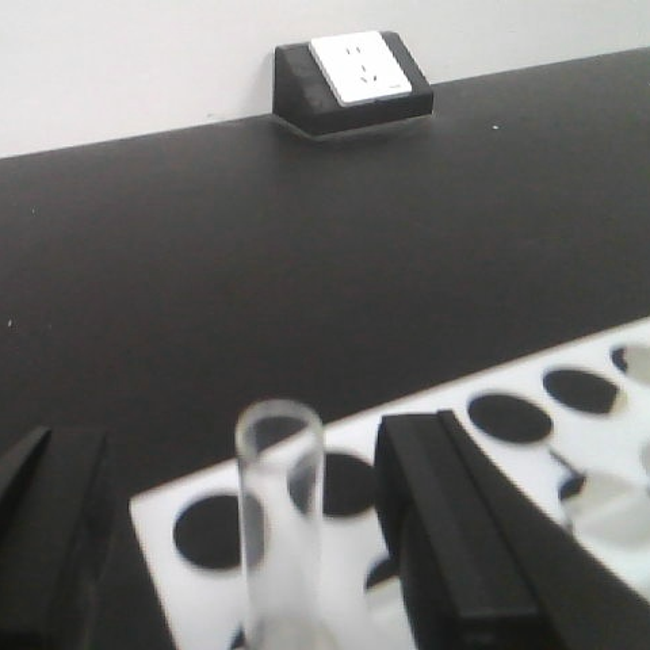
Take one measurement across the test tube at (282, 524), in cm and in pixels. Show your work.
Actual size ≈ 1.5 cm
Edge pixels: (240, 527), (320, 523)
Size in pixels = √((320 − 240)² + (527 − 523)²) = 80 px
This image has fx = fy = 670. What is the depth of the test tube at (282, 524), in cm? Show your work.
Depth = focal length × actual size / size in pixels = 670 × 1.5 / 80 = 12.6 cm
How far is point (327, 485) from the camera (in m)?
0.177
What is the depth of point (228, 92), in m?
0.696
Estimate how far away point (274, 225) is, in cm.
50.8
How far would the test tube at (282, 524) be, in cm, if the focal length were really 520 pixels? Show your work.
Depth = focal length × actual size / size in pixels = 520 × 1.5 / 80 = 9.8 cm
